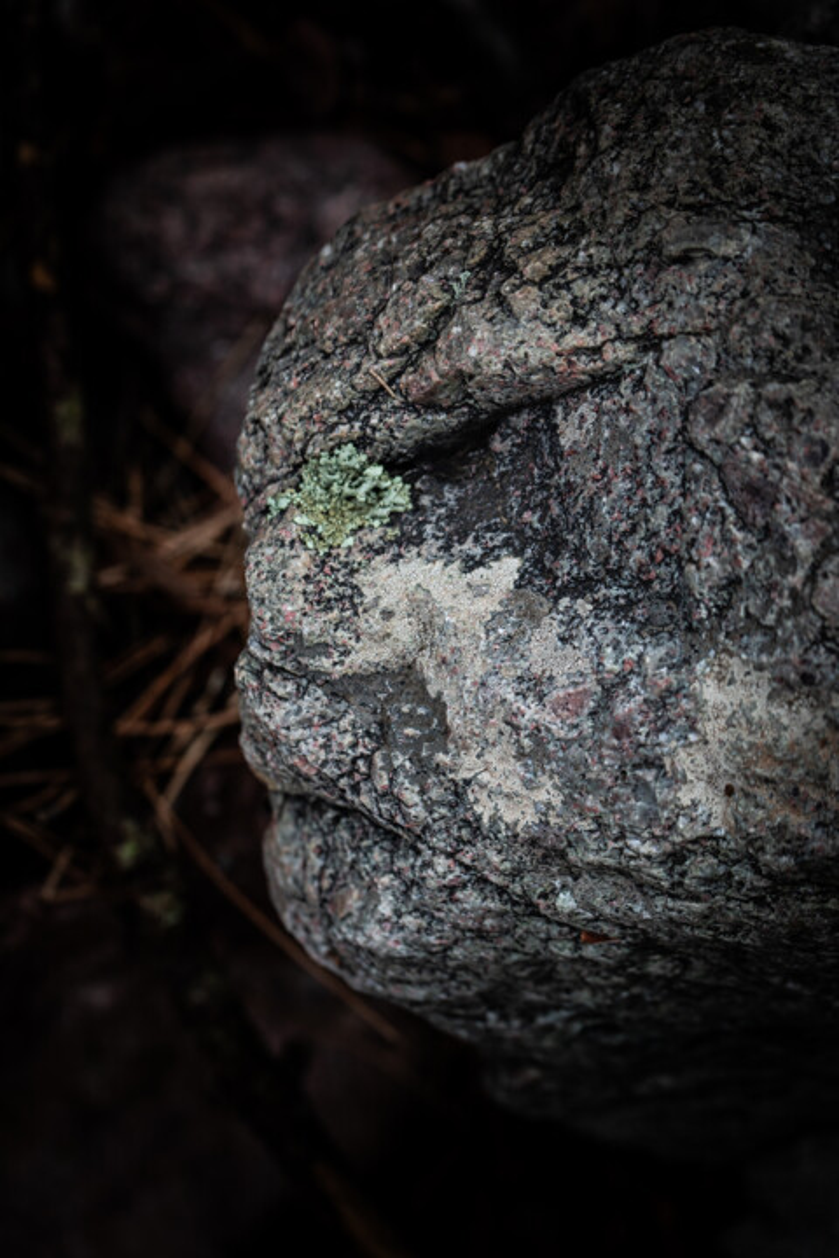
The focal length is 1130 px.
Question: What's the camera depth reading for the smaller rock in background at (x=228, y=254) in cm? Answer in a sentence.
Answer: The depth is 53.9 cm.

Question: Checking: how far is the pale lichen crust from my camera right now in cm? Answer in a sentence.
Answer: That's 29.5 cm.

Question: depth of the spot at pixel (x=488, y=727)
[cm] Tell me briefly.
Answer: About 27.5 cm.

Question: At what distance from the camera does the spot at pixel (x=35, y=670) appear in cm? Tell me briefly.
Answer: 54.1 cm.

